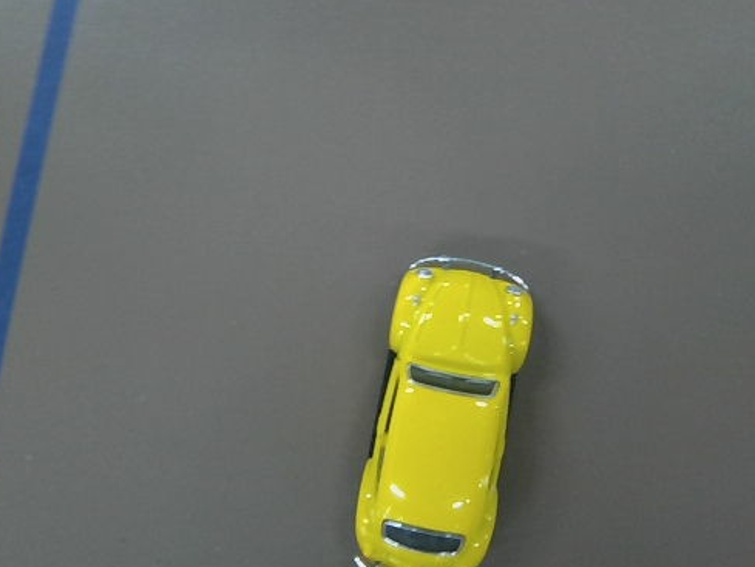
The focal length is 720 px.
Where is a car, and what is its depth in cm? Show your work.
Pixel: (463, 311)
Opposite edges: (377, 413), (505, 438)
Size in pixels = sqrt((505 - 377)**2 + (438 - 413)**2) = 130 px
True size ~ 4.3 cm
Depth = focal length * true size / size in pixels = 720 * 4.3 / 130 = 23.8 cm
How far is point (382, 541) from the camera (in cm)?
23.1
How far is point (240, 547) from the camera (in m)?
0.261
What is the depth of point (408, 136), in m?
0.270
